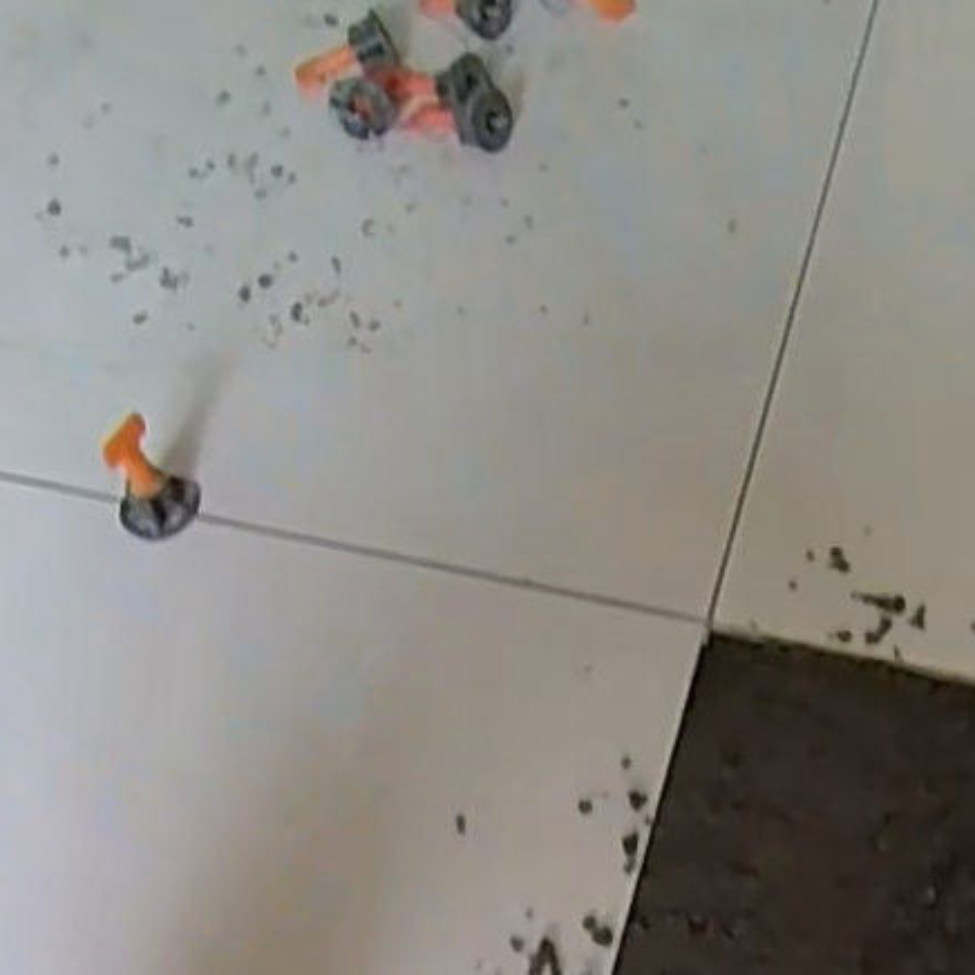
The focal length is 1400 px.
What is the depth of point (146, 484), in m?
0.59
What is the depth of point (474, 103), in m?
0.76
